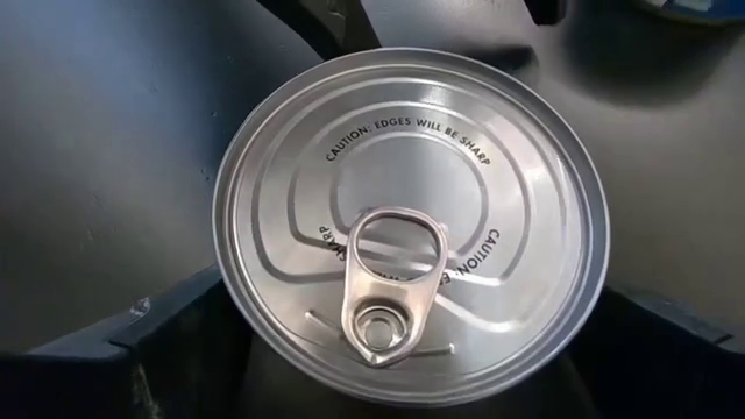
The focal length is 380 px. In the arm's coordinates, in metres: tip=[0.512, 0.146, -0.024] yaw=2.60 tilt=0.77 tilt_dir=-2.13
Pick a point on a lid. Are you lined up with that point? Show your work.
Lid: at (410, 221)
Where the gripper would land if it went straight down: (408, 274)
Gap right in the picture ≈ -0.001 m
Gap up in the picture ≈ 0.006 m
Picture right, in the arm's axes = (cos(yaw), sin(yaw)) = (cos(2.60), sin(2.60)) = (-0.857, 0.516)
Picture up, in the arm's axes = (-sin(yaw), cos(yaw)) = (-0.516, -0.857)
Move = gap right * picture right + gap up * picture up = -0.001 * (-0.857, 0.516) + 0.006 * (-0.516, -0.857) = (-0.002, -0.006) m
New position = tip + move = (0.512, 0.146) + (-0.002, -0.006) = (0.510, 0.140) m
Length of the move = sqrt((-0.002)^2 + (-0.006)^2) = 0.006 m
Lined up (within 0.02 m)? 0.006 < 0.02, so yes
